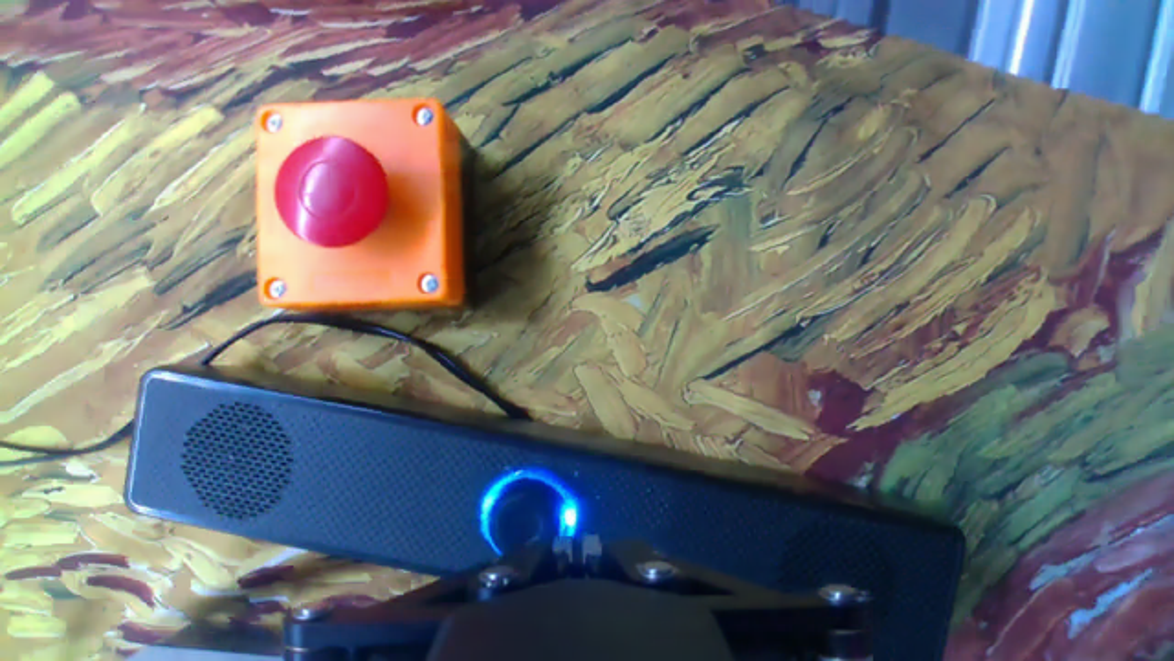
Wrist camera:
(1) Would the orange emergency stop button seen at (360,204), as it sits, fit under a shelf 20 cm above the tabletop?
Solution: Yes
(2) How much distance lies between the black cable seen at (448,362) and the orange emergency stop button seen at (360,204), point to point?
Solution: Approx. 9.9 cm
